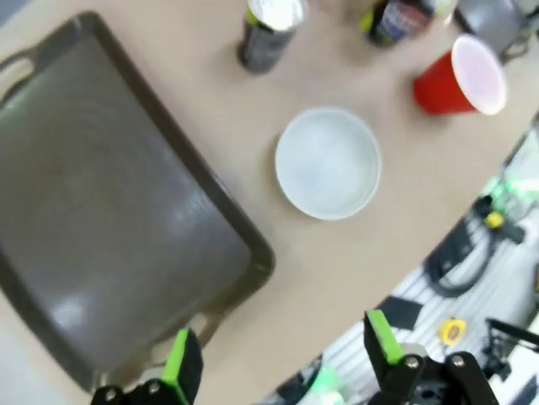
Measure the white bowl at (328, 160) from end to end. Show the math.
Real size ≈ 12.6 cm
Endpoints: (328, 107), (328, 219)
Size in pixels = 219 − 107 = 112 px
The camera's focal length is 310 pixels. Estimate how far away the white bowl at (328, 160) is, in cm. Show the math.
Depth = focal length × real size ÷ size in pixels = 310 × 12.6 ÷ 112 = 34.9 cm
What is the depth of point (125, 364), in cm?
30.0
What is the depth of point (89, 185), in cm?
29.0
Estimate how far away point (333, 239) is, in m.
0.35
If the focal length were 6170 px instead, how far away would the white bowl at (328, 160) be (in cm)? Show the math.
Depth = focal length × real size ÷ size in pixels = 6170 × 12.6 ÷ 112 = 694.1 cm
